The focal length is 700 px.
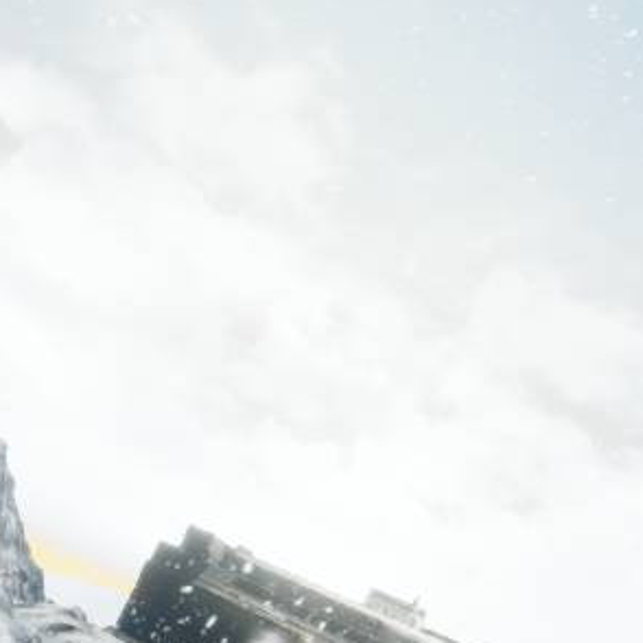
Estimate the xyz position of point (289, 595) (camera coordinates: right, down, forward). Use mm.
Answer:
(-1374, 11208, 29643)

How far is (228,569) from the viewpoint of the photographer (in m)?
30.8

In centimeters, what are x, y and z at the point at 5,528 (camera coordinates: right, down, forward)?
(-1201, 776, 2686)

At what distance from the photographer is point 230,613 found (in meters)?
27.8

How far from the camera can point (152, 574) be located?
29491mm

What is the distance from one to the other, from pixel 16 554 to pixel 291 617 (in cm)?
1068

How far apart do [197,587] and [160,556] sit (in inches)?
102

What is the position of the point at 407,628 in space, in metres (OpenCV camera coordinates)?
(3.35, 12.09, 28.74)

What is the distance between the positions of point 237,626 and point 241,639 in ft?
1.62

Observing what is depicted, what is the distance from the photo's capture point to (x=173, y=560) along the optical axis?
98.9 ft

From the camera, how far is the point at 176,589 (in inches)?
1138

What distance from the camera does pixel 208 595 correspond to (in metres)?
28.4

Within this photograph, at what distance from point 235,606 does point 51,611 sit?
265 inches

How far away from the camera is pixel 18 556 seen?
26.8 meters

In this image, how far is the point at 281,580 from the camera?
3057 centimetres

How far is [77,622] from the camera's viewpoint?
2615 cm
